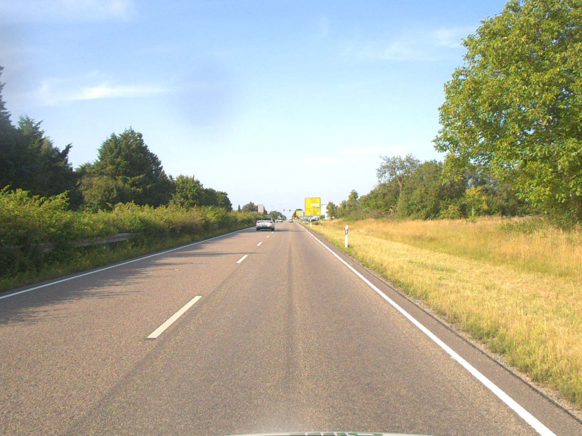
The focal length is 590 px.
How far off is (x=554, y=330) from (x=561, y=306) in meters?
3.48

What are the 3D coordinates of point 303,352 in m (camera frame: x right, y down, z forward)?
(0.14, 1.46, 6.70)

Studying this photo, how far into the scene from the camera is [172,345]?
705cm

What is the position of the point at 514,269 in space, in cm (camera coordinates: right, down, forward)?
(652, 143, 1701)

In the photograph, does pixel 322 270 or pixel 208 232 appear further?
pixel 208 232

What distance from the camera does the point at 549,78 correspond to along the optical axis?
21.5 meters

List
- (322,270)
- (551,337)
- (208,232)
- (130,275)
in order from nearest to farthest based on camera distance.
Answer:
(551,337) < (130,275) < (322,270) < (208,232)

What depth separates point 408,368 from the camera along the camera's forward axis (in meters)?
6.04

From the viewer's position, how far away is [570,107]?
2466 cm

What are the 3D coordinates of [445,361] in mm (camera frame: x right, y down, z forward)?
(1670, 1479, 6325)

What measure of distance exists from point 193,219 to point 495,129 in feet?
68.0

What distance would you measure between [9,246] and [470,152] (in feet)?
68.1

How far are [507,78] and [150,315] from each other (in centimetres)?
1920

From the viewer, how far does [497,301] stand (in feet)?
35.2

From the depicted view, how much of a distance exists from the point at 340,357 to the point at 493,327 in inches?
112

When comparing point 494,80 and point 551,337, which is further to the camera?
point 494,80

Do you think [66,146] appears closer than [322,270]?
No

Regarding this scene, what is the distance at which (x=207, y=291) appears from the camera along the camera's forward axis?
12.1 metres

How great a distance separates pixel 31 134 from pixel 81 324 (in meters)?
63.3

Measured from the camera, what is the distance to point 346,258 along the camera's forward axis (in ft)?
72.8

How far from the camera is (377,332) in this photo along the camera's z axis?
25.9 feet

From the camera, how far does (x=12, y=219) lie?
14406 mm

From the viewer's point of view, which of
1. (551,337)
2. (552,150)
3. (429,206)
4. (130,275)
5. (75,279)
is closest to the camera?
(551,337)
